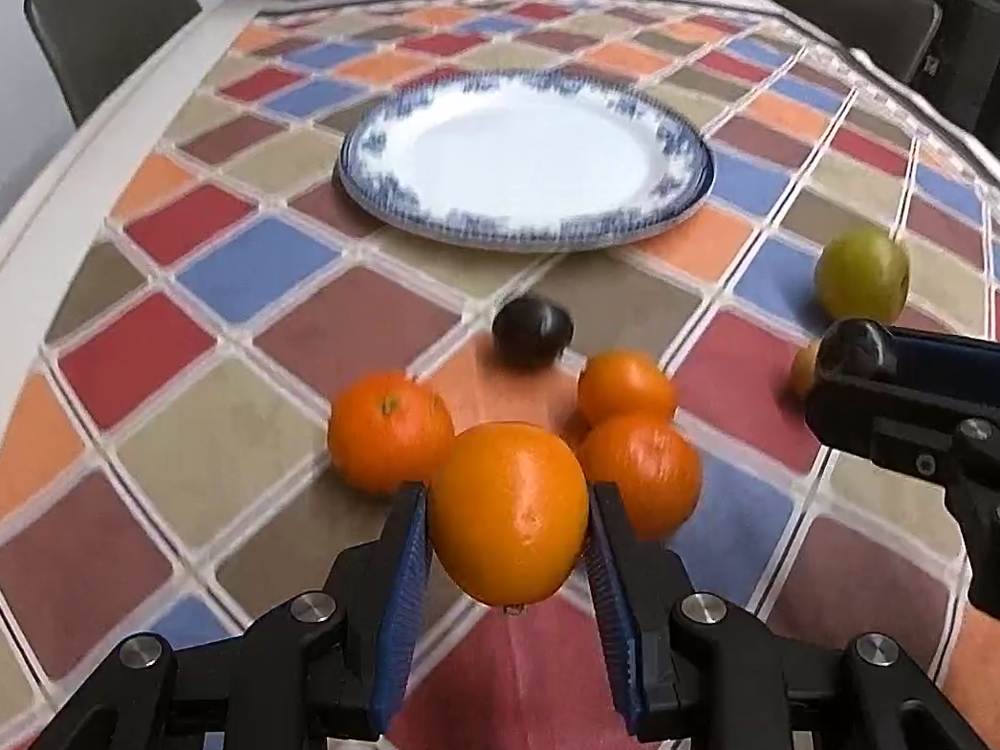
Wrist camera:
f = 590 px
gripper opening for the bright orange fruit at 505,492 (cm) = 2.9
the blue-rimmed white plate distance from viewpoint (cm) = 33.2
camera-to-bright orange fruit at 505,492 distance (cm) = 10.0
